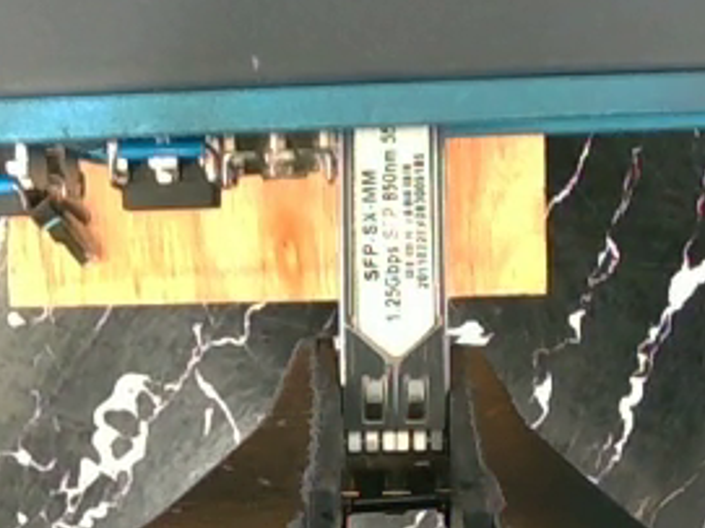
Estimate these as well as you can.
The plug near <388, 261> appears at a camera distance of 13 centimeters.
The scene depth at pixel <42, 266> is 42 centimeters.
Pixel <344, 352> is at a depth of 13 centimeters.
